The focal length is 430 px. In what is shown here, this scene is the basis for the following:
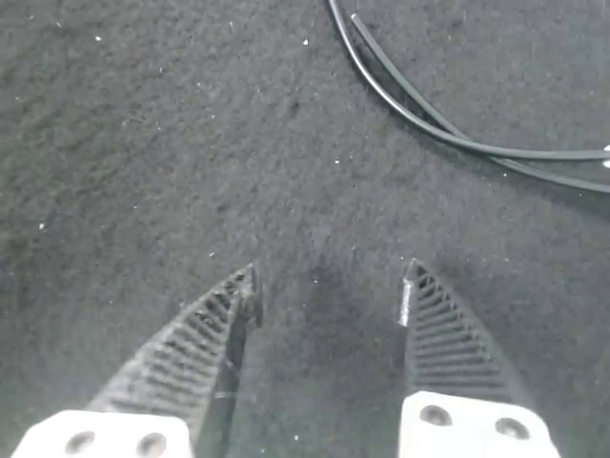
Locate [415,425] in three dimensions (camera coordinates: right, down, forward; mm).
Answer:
(20, 35, 74)

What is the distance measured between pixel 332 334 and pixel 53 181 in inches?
4.32

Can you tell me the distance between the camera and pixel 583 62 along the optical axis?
0.153 meters

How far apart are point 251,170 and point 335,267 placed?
4.5 cm

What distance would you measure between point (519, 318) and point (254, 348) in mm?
88

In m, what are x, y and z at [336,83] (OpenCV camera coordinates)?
(0.013, -0.049, 0.154)

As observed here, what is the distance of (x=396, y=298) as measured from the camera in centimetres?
14.5

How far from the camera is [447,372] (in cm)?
8.9

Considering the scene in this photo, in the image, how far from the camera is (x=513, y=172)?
149mm

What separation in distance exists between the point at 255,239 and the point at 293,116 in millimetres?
45

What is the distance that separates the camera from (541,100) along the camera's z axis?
15.2 centimetres

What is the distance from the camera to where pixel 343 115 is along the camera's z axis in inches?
6.00

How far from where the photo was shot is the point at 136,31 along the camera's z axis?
156 mm

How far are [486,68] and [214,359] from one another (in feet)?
0.438

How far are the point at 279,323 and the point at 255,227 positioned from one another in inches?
1.32

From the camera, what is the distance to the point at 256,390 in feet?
0.468

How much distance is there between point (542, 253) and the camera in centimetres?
14.6

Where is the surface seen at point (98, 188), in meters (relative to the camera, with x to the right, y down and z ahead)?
(-0.070, -0.012, 0.151)
